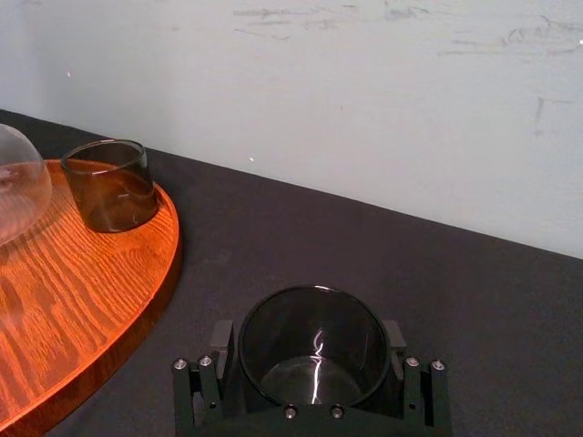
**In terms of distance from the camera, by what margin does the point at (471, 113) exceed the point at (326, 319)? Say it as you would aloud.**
ten centimetres

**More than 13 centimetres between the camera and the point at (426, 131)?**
yes

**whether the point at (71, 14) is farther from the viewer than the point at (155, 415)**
yes

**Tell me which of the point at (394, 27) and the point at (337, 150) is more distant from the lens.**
the point at (337, 150)

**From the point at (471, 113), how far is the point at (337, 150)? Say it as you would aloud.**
twelve centimetres

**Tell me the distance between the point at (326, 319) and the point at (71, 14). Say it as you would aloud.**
forty-eight centimetres

